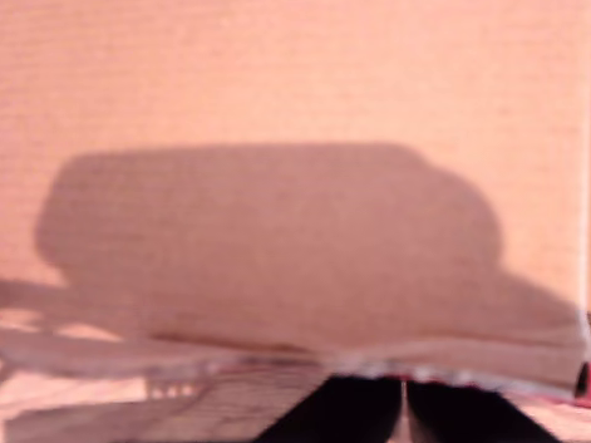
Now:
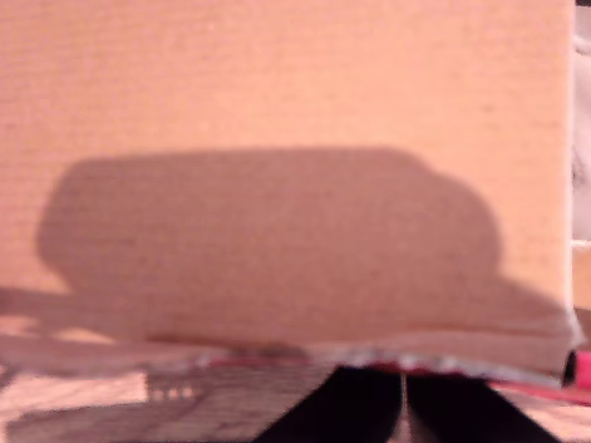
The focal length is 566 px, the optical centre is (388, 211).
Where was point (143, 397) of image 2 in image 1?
[144, 391]
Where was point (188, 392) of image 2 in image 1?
[190, 388]
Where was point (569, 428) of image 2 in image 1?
[571, 425]
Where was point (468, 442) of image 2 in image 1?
on the gripper
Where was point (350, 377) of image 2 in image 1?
on the gripper
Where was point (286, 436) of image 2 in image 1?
on the gripper
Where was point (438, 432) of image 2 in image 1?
on the gripper
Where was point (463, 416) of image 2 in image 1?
on the gripper
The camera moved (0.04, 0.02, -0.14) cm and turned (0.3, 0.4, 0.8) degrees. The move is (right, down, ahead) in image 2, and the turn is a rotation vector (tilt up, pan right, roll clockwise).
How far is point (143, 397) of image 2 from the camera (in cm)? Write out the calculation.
Same point in image 1: (144, 391)
Lens distortion: small
With the camera's turn undone = (144, 391) rotated by (-0.3, -0.4, -0.8) degrees = (141, 398)
Parallax in x = 141 - 143 = -2 px, too small to triangulate
Depth: about 18.5 cm
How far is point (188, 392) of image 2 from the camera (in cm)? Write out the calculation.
Same point in image 1: (190, 388)
Lens distortion: small
With the camera's turn undone = (190, 388) rotated by (-0.3, -0.4, -0.8) degrees = (188, 394)
Parallax in y = 394 - 392 = 2 px, too small to triangulate
Depth: about 18.8 cm
